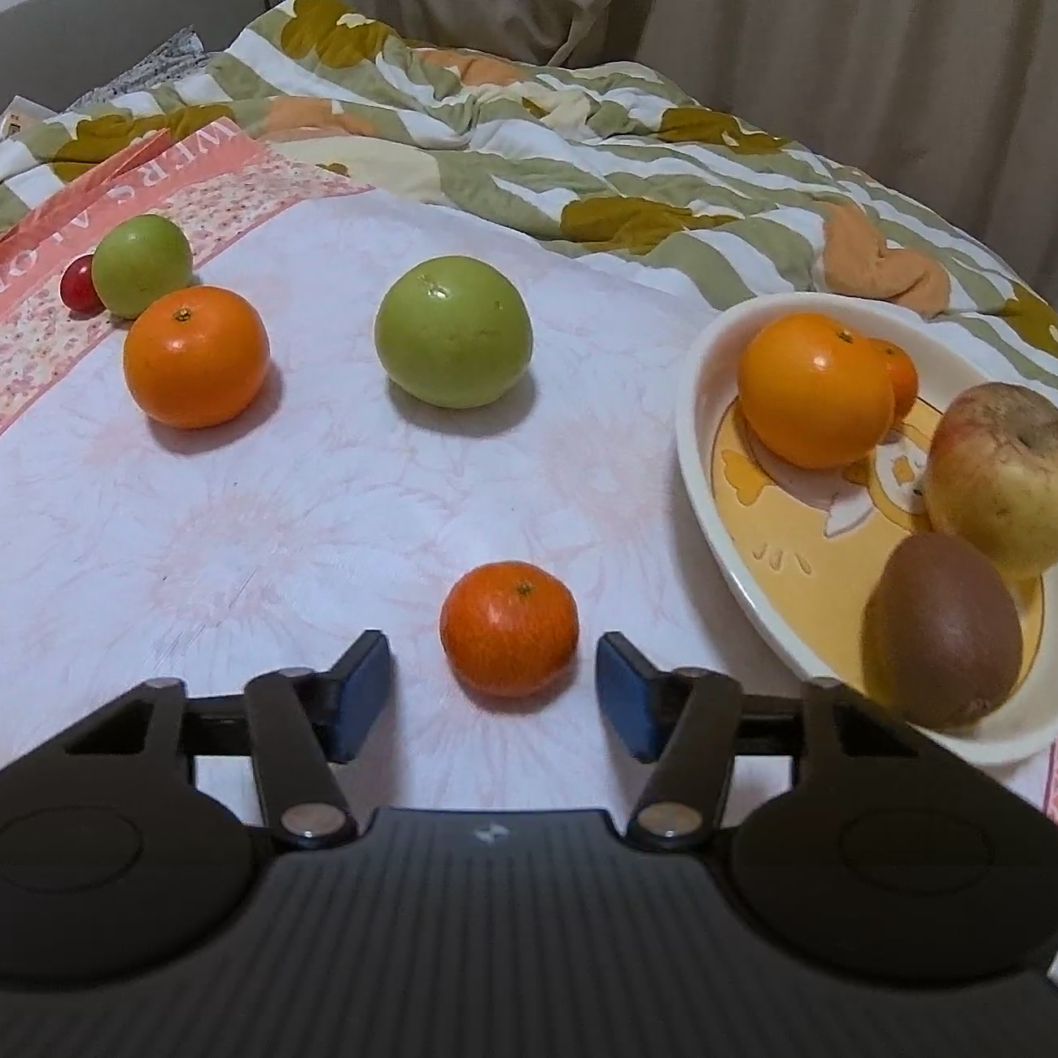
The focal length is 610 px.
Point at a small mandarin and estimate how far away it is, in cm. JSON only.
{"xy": [510, 640], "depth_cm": 14.6}
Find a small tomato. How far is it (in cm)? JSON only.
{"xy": [79, 283], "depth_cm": 25.6}
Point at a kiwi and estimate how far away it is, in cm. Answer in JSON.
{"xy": [942, 631], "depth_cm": 13.0}
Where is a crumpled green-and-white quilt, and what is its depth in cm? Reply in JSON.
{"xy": [563, 147], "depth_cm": 74.1}
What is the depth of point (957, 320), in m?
0.601
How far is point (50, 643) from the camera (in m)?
0.163
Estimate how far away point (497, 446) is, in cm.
21.6
